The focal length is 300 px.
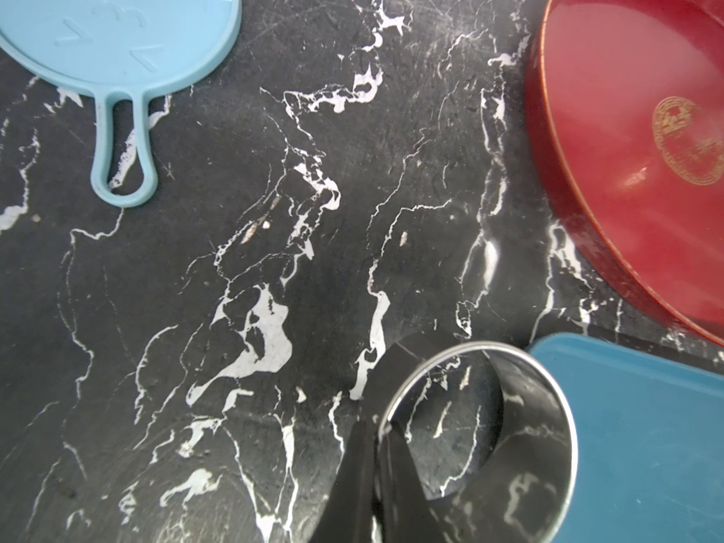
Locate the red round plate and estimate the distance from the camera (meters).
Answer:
[668,179], 0.208 meters

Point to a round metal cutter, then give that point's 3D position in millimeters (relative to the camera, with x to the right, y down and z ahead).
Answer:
[493, 423], at (71, 76, 161)

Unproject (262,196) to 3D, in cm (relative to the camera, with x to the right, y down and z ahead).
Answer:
(-5.2, -3.8, 16.4)

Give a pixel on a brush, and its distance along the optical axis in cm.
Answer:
(118,42), 16.2 cm

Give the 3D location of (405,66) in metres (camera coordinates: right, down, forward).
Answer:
(0.028, -0.124, 0.193)

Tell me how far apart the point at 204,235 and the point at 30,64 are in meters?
0.113

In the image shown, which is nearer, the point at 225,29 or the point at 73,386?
the point at 73,386

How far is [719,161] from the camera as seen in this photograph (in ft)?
0.719

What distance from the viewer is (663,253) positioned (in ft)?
0.643

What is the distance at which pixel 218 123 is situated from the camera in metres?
0.167

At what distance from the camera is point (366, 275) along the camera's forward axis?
16.5 cm

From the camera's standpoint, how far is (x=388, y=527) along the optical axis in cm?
6.2

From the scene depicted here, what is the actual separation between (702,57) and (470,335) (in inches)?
12.48

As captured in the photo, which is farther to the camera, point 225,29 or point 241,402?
point 225,29

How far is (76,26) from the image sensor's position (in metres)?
0.159

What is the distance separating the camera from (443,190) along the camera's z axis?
7.12 inches

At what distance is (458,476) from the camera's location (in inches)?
6.04

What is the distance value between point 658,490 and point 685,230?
6.34 inches

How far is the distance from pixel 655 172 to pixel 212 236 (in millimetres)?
297
